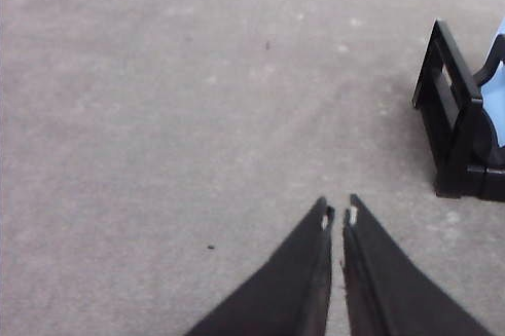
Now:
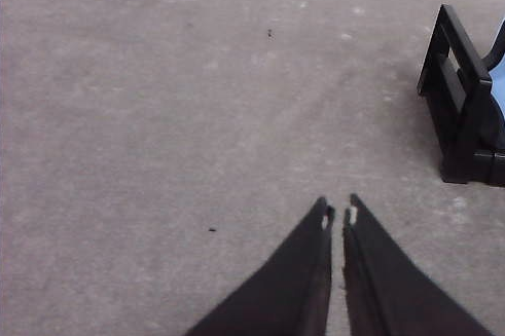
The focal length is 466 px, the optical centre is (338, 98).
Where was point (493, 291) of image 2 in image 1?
[484, 306]
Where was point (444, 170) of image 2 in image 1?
[438, 185]
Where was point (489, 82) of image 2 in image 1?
[480, 100]
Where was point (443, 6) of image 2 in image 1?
[437, 22]
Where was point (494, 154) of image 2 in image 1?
[486, 169]
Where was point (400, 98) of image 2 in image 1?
[395, 111]
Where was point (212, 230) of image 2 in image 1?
[211, 248]
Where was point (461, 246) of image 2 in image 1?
[453, 261]
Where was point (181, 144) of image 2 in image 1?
[180, 160]
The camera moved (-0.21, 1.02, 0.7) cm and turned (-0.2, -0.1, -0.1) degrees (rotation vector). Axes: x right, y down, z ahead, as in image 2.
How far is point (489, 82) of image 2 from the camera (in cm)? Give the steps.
Same point in image 1: (480, 100)
Lens distortion: small
Without the rotation = (480, 100) rotated by (0.2, 0.1, 0.1) degrees = (481, 99)
Parallax in y = 99 − 82 = 17 px
Pixels from centre = 99 − 98 = 1 px
Depth = (focal length × move down − pixels from centre × move ahead) / parallax = (466 × 1.02 − 1 × 0.7) / 17 = (475.32 − 0.7) / 17 = 474.62 / 17 = 27.9 cm
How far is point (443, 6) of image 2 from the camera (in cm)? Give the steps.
Same point in image 1: (437, 22)
Lens distortion: small
Without the rotation = (437, 22) rotated by (0.2, 0.1, 0.1) degrees = (438, 20)
Parallax in y = 20 − 6 = 14 px
Pixels from centre = 20 − 98 = -78 px
Depth = (focal length × move down − pixels from centre × move ahead) / parallax = (466 × 1.02 − (-78) × 0.7) / 14 = (475.32 − (-54.6)) / 14 = 529.92 / 14 = 37.9 cm
